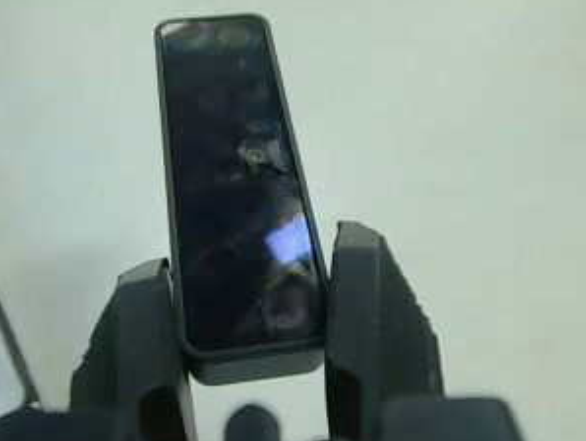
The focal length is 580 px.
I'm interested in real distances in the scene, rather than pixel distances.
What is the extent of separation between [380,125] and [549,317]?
0.407ft

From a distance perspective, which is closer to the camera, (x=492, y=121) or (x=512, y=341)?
(x=512, y=341)

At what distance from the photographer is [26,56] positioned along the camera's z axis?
279 mm

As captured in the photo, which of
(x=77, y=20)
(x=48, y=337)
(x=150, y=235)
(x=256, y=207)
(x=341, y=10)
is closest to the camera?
(x=256, y=207)

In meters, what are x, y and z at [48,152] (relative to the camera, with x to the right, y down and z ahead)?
(-0.103, -0.028, 0.245)

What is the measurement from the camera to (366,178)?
11.02 inches

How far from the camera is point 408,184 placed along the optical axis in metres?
0.283

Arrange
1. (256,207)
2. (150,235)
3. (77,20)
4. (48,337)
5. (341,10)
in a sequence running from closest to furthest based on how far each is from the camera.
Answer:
1. (256,207)
2. (48,337)
3. (150,235)
4. (77,20)
5. (341,10)

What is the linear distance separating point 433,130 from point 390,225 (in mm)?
75

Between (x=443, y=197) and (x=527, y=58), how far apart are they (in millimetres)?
150

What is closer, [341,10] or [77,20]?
[77,20]

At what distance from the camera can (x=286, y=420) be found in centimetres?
19.2

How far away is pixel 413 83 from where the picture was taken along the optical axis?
1.102 ft

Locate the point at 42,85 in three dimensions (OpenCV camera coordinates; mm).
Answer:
(-115, -62, 270)

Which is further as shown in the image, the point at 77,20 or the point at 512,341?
the point at 77,20

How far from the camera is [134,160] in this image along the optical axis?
0.833ft

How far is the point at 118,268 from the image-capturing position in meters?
0.218

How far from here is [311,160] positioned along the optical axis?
278 millimetres

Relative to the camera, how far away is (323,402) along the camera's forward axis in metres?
0.199

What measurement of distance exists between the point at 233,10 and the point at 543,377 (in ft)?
0.818

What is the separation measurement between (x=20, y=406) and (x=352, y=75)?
0.240 metres

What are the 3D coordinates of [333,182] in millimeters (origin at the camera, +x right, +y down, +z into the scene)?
(18, -17, 273)

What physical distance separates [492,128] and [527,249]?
81 millimetres
